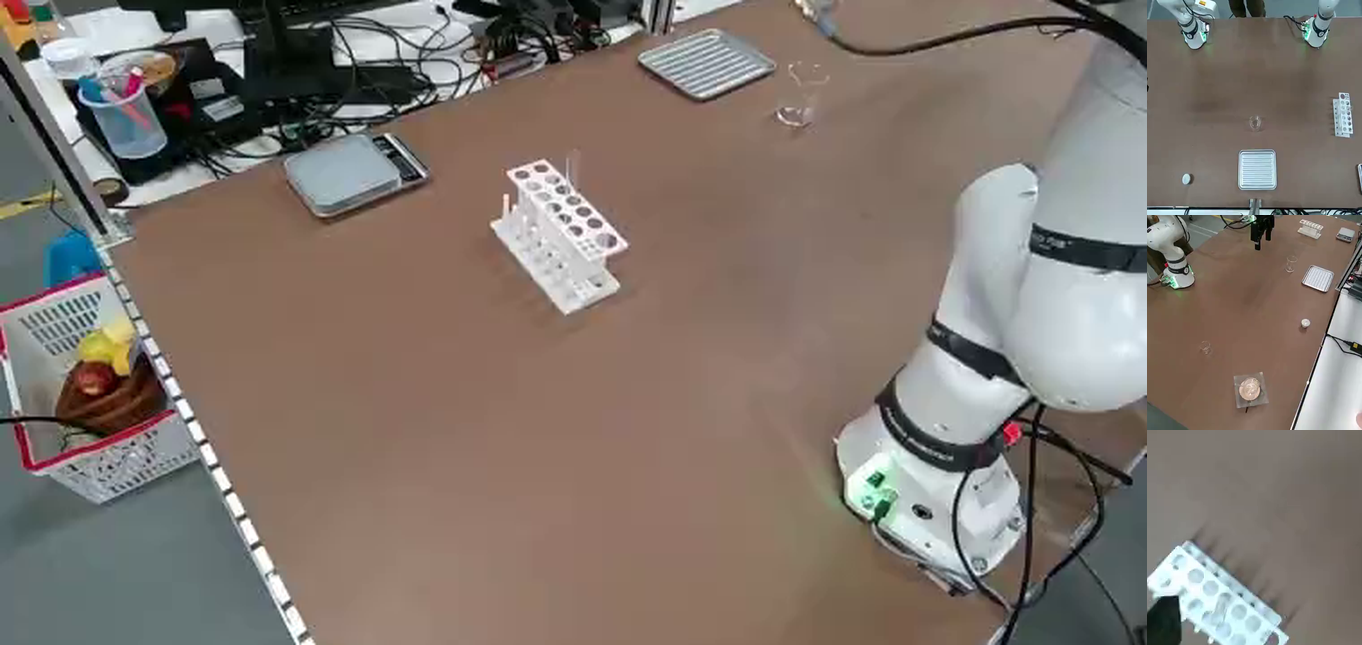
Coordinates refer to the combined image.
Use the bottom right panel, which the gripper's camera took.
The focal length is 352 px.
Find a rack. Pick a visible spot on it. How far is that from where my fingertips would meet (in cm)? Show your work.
Where the fingertips would meet: pixel (1284, 603), depth ≈ 15.6 cm
Rack: pixel (1221, 609), depth ≈ 52.6 cm
Ahead = object depth - fingertip depth = 52.6 - 15.6 = 37.0 cm
Right of the fingertips ≈ -11.4 cm
Down from the fingertips ≈ 13.0 cm
Straight-line distance = √(ahead² + right² + down²) = √(37.0² + (-11.4)² + 13.0²) = 40.8 cm
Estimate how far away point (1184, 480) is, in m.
0.618
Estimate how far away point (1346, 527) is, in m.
0.663
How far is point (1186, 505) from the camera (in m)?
0.616
